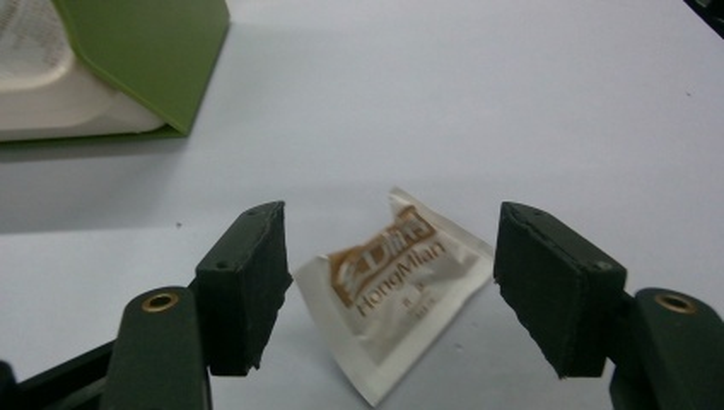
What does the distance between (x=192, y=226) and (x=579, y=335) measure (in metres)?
0.150

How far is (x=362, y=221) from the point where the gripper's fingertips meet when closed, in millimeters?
46

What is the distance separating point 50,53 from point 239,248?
11.7cm

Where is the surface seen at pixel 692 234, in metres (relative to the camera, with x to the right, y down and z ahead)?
(0.126, 0.011, 0.140)

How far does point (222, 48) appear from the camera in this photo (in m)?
0.245

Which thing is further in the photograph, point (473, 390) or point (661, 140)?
point (661, 140)

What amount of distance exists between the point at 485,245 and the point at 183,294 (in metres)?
0.113

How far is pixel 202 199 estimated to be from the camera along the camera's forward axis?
0.566ft

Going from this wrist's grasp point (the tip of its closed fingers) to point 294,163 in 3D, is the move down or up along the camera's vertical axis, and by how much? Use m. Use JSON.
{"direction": "up", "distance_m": 0.027}

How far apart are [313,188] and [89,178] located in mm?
118

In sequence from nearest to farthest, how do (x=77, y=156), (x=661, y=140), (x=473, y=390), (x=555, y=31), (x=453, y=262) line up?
(x=473, y=390) < (x=453, y=262) < (x=661, y=140) < (x=77, y=156) < (x=555, y=31)

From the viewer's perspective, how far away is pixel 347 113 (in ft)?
0.645

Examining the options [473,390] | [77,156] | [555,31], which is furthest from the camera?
[555,31]

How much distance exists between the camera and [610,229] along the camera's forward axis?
0.144 meters

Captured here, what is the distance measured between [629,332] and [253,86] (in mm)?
211

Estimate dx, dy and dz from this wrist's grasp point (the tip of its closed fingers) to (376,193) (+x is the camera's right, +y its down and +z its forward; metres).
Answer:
(-0.002, -0.011, 0.052)

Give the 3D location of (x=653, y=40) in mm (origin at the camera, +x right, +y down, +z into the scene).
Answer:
(166, -93, 209)

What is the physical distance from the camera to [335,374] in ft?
0.402

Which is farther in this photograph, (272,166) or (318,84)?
(318,84)

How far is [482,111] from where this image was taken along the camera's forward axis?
18.8 cm

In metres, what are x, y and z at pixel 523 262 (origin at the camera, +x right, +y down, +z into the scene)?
(0.037, 0.013, 0.085)

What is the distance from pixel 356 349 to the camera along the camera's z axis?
0.121m

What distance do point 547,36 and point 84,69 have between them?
0.234m

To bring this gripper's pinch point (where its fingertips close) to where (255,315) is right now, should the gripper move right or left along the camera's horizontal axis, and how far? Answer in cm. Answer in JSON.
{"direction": "left", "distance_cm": 3.0}

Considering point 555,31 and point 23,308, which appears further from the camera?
point 555,31

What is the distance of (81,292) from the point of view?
0.491 ft

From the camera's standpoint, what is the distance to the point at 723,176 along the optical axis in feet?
0.503
